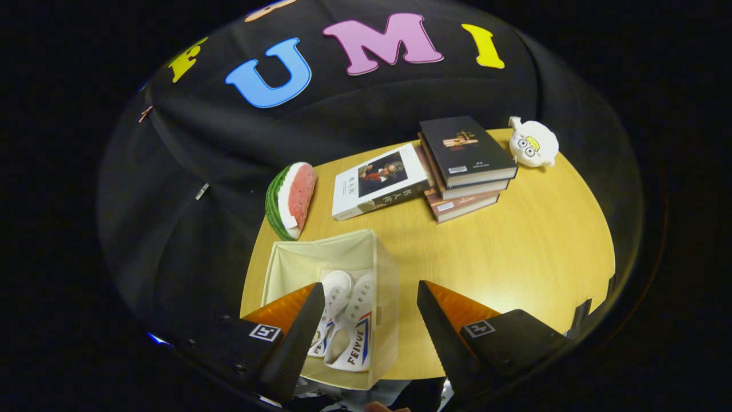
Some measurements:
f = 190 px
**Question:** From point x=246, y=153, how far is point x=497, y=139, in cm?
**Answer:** 104.5

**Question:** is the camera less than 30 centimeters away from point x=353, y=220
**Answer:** no

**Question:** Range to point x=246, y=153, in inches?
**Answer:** 26.9

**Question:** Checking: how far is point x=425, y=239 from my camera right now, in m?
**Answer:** 0.411

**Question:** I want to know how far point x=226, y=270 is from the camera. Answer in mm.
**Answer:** 692

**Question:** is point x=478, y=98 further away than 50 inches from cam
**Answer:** no

